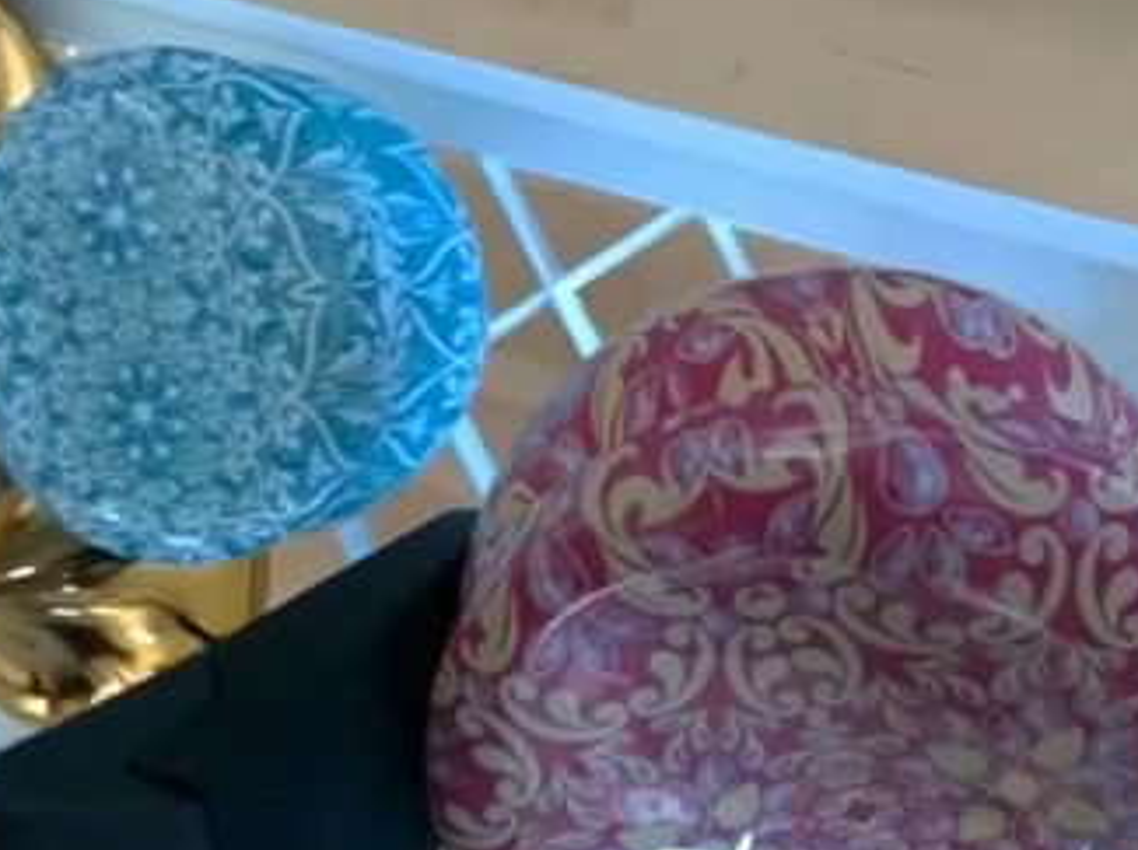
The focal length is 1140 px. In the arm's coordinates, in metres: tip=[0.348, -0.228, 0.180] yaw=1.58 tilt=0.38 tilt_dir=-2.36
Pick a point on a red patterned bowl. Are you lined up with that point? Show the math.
Red patterned bowl: pixel (863, 620)
Going straight down, the gripper lands at: (841, 570)
Offset right in the picture ≈ 0.006 m
Offset up in the picture ≈ 0.004 m
Picture right, in the arm's axes = (cos(yaw), sin(yaw)) = (cos(1.58), sin(1.58)) = (-0.009, 1.000)
Picture up, in the arm's axes = (-sin(yaw), cos(yaw)) = (-1.000, -0.009)
Move = offset right × picture right + offset up × picture up = 0.006 × (-0.009, 1.000) + 0.004 × (-1.000, -0.009) = (-0.004, 0.006) m
Goal = tip + move = (0.348, -0.228) + (-0.004, 0.006) = (0.344, -0.222) m
Length of the move = √((-0.004)² + 0.006²) = 0.007 m
Lined up (within 0.02 m)? 0.007 < 0.02, so yes
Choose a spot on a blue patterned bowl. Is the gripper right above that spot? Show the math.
Blue patterned bowl: pixel (218, 306)
Going straight down, the gripper lands at: (841, 570)
Offset right in the picture ≈ -0.072 m
Offset up in the picture ≈ 0.025 m
Picture right, in the arm's axes = (cos(yaw), sin(yaw)) = (cos(1.58), sin(1.58)) = (-0.009, 1.000)
Picture up, in the arm's axes = (-sin(yaw), cos(yaw)) = (-1.000, -0.009)
Move = offset right × picture right + offset up × picture up = -0.072 × (-0.009, 1.000) + 0.025 × (-1.000, -0.009) = (-0.024, -0.072) m
Goal = tip + move = (0.348, -0.228) + (-0.024, -0.072) = (0.324, -0.300) m
Length of the move = √((-0.024)² + (-0.072)²) = 0.076 m
Lined up (within 0.02 m)? 0.076 ≥ 0.02, so no
